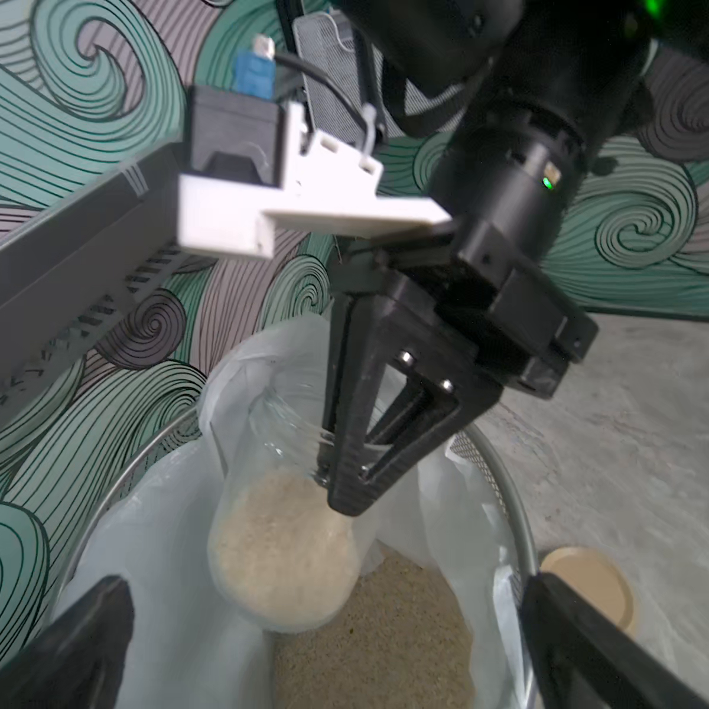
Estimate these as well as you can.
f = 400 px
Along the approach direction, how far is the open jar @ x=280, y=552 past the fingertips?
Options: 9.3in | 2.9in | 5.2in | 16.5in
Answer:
2.9in
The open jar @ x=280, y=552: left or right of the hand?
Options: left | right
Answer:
left
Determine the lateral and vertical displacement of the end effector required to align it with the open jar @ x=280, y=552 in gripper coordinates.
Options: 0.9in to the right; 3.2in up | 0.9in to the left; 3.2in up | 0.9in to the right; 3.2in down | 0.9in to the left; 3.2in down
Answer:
0.9in to the left; 3.2in down
